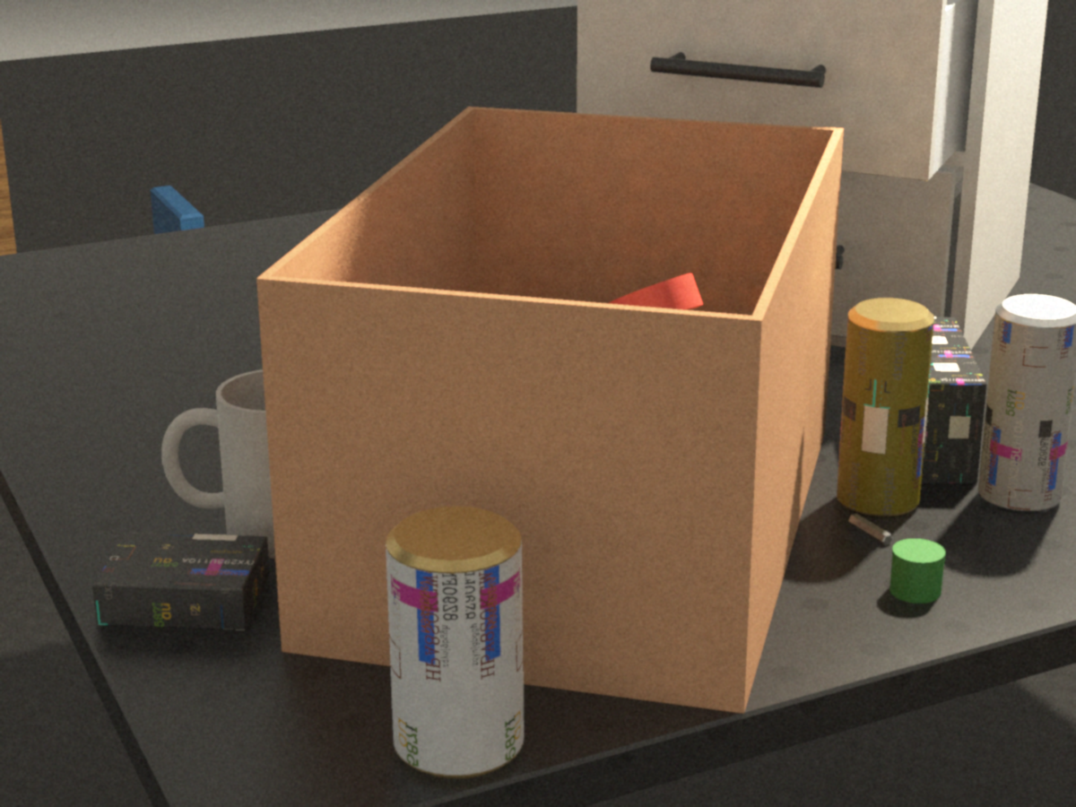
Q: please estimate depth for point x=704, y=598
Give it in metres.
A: 0.94
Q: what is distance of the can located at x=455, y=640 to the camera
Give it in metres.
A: 0.87
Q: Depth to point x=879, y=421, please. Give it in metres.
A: 1.14
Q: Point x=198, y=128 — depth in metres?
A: 4.53
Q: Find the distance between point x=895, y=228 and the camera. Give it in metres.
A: 1.39
